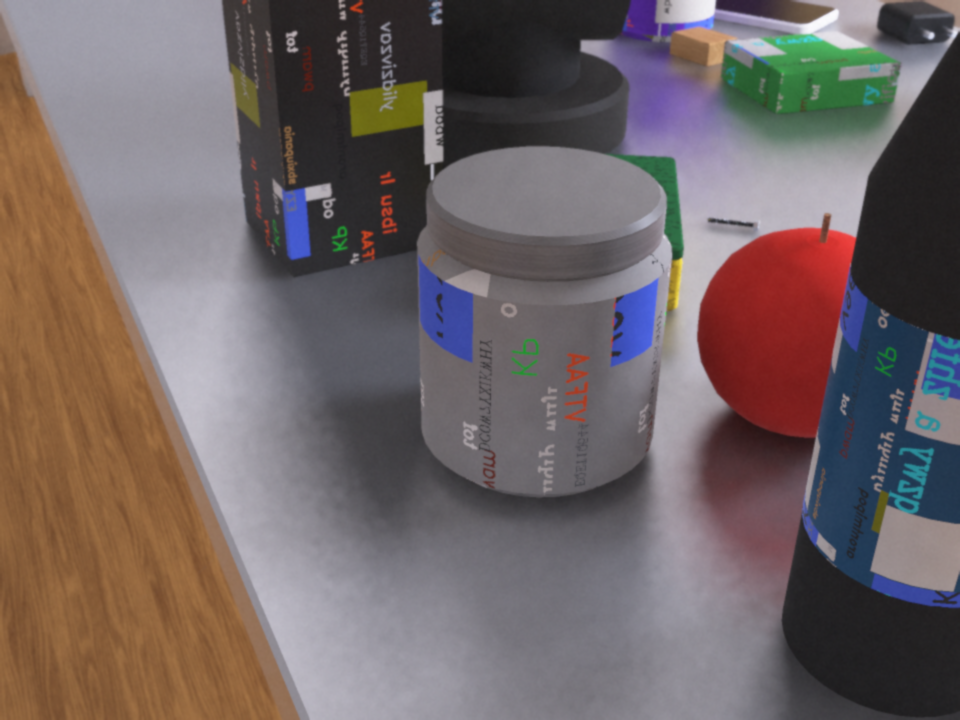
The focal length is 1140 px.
From the camera, how far is the jar @ (541, 318) (centimetres)? No need to be exact. Write numbers in words.
thirty-four centimetres
Measure the spot at (371, 31) to the block @ (699, 45), straight line. Use centimetres. No need to be exact. Write numbers in words.
thirty-eight centimetres
What distance is the spot at (668, 414) from the camera at (centimetres)? No need to be exact. Write numbers in words.
forty-three centimetres
What is the distance between the camera and the block @ (699, 45) (centimetres)? No need to be exact. Write numbers in words.
eighty centimetres
If I'm looking through this camera, how far away is the bolt @ (737, 223) (centimetres)? No need to be exact. Write numbers in words.
fifty-seven centimetres
distance camera the charger @ (916, 22)
Use centimetres. No need to be exact. Write numbers in words.
eighty-four centimetres
